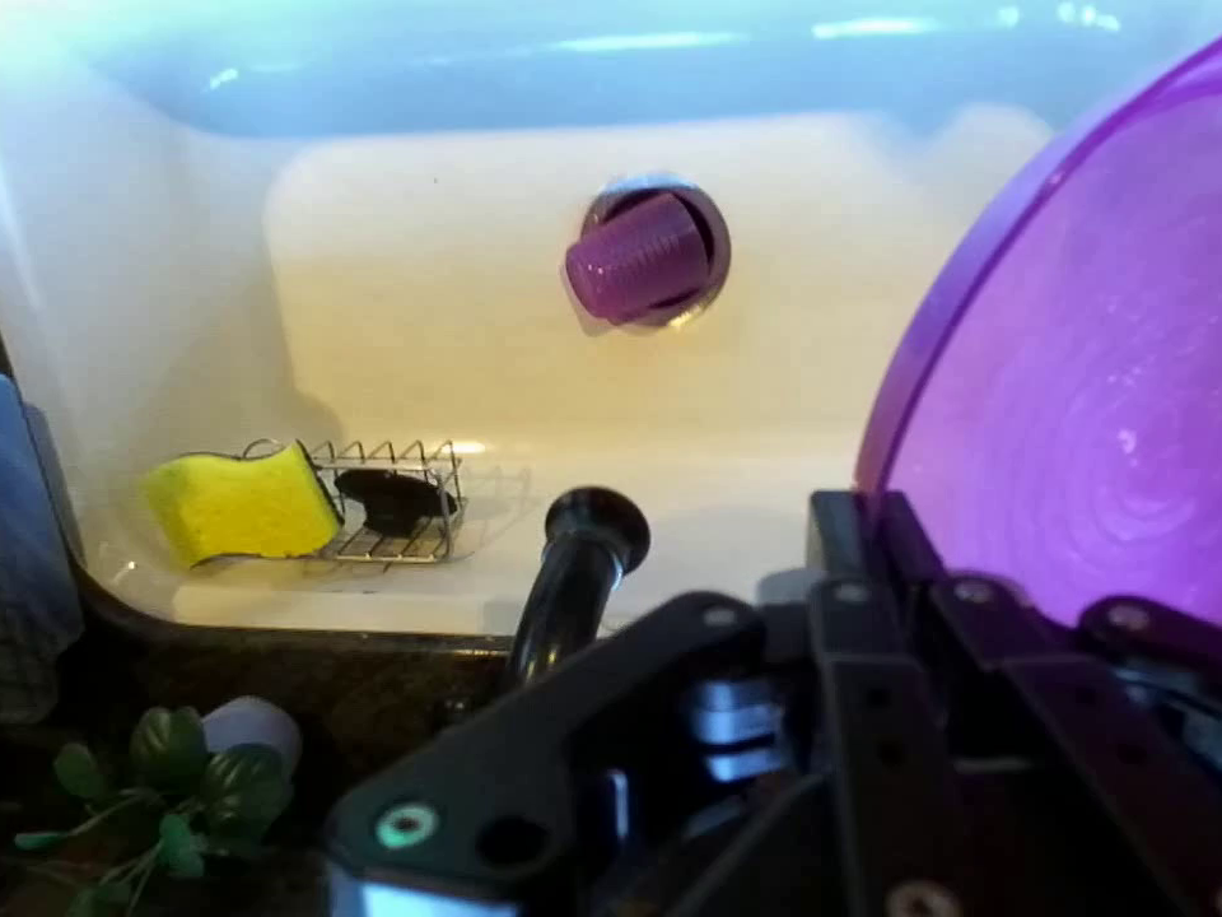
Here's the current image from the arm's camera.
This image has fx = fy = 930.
1. Width of the small purple cup near [637, 259] please.
7.2 centimetres
2. Could you figure out which of the plate near [1176, 345] and the small purple cup near [637, 259] is farther away?
the small purple cup
3. wondering how long the small purple cup near [637, 259] is
10.2 centimetres
